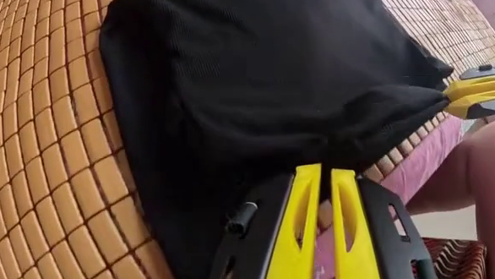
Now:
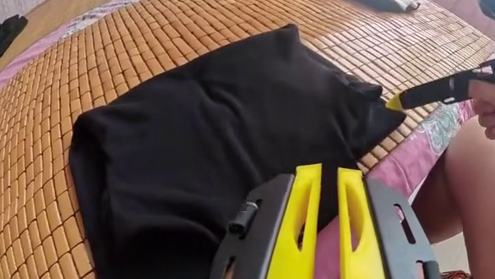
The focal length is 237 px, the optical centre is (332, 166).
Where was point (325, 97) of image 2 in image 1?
[403, 62]
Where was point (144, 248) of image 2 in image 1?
[233, 176]
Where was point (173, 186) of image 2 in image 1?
[268, 106]
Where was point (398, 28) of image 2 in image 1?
[441, 10]
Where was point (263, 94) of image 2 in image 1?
[349, 34]
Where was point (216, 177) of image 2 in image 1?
[315, 107]
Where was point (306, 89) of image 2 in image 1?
[385, 44]
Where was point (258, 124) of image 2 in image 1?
[349, 64]
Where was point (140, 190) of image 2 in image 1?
[226, 102]
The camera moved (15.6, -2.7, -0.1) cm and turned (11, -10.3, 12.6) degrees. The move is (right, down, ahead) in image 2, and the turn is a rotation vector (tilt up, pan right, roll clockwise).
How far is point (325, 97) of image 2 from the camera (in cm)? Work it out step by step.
Same point in image 1: (403, 62)
Lens distortion: too large to triangulate
Depth: about 37.0 cm
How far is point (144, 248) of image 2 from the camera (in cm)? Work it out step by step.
Same point in image 1: (233, 176)
Lens distortion: too large to triangulate
Depth: about 19.5 cm
